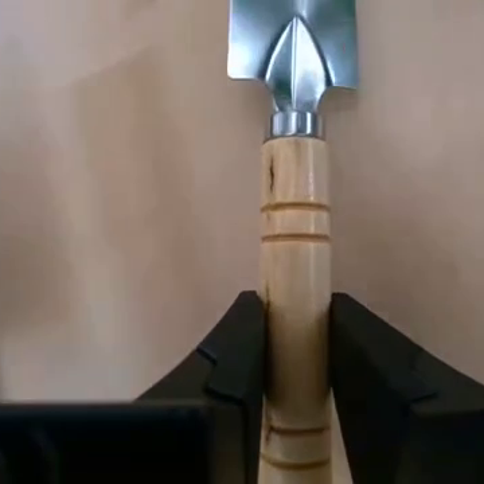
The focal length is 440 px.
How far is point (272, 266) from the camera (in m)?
0.10
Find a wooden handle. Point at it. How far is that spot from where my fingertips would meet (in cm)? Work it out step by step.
Where the fingertips would meet: pixel (300, 316), depth ≈ 10.9 cm
Wooden handle: pixel (296, 217), depth ≈ 9.6 cm
Forward = object depth − fingertip depth = 9.6 − 10.9 = -1.3 cm
Right of the fingertips ≈ -0.2 cm
Down from the fingertips ≈ -2.4 cm
Straight-line distance = √(forward² + right² + down²) = √((-1.3)² + (-0.2)² + (-2.4)²) = 2.7 cm
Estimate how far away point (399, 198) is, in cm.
11.7
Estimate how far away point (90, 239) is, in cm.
14.4
